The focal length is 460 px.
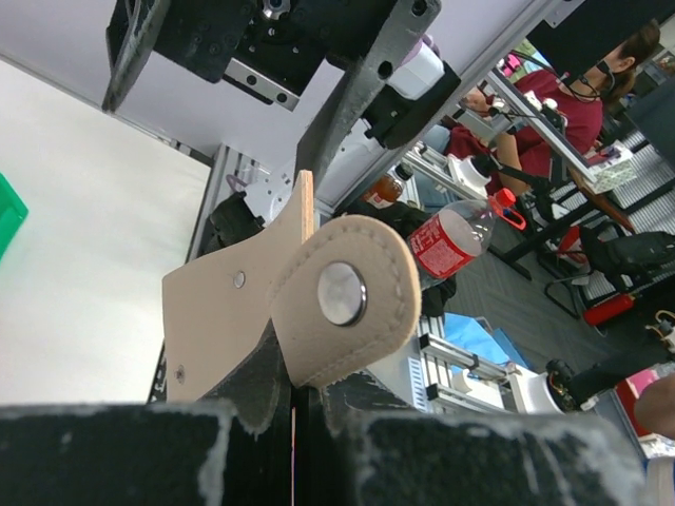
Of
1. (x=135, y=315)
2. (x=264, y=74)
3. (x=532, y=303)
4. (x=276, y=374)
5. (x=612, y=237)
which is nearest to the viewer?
(x=276, y=374)

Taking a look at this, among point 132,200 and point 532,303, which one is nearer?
point 132,200

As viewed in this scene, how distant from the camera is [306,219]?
0.470ft

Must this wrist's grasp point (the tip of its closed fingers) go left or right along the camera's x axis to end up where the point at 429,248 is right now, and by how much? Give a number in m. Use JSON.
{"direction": "right", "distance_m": 0.174}

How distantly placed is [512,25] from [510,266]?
3099mm

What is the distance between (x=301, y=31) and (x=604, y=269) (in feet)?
13.162

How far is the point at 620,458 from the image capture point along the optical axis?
0.109 feet

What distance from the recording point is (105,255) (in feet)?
2.043

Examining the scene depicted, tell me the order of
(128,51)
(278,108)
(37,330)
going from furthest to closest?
(278,108) → (37,330) → (128,51)

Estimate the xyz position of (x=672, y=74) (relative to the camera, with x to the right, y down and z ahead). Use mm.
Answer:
(2753, -1475, 3923)

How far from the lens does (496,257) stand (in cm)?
355.9

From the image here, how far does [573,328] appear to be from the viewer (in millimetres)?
3678

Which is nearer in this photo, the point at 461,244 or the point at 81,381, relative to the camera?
the point at 81,381

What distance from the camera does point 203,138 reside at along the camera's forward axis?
0.919 m

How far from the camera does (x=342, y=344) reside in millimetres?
83

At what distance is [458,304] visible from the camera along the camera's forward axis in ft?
9.128

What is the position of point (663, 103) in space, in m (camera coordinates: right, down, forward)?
(2.681, -1.230, 3.913)

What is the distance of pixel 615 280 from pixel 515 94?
3315 millimetres

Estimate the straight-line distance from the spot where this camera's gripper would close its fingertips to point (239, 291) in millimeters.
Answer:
41

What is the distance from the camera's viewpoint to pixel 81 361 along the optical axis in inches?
20.61

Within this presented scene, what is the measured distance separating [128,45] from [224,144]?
0.784 meters

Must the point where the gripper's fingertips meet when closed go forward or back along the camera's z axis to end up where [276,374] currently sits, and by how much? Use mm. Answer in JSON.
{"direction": "back", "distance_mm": 60}

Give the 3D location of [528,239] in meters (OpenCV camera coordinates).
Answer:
(1.495, -0.103, 3.677)

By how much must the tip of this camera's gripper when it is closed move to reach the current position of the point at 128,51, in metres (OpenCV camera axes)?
(-0.072, -0.099, 0.027)

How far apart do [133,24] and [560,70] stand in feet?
3.100

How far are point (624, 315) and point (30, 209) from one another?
4357mm

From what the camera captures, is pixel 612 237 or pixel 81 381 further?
pixel 612 237
